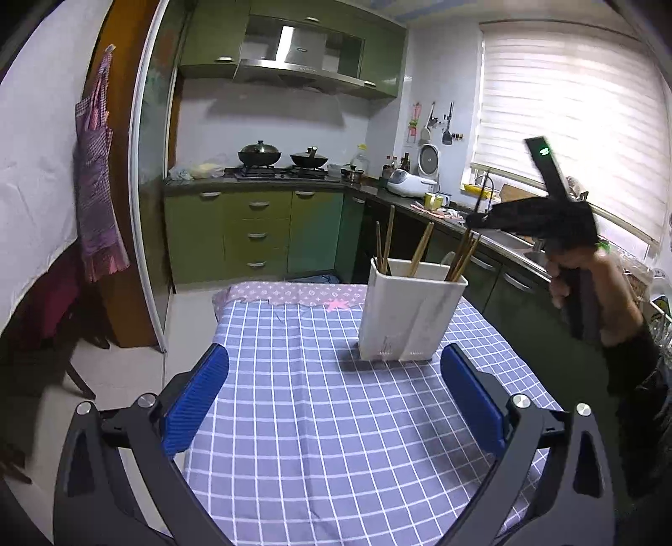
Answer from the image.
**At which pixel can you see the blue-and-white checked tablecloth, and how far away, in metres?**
(319, 441), 0.27 m

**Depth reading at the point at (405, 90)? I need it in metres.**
The point at (405, 90) sits about 1.74 m away.

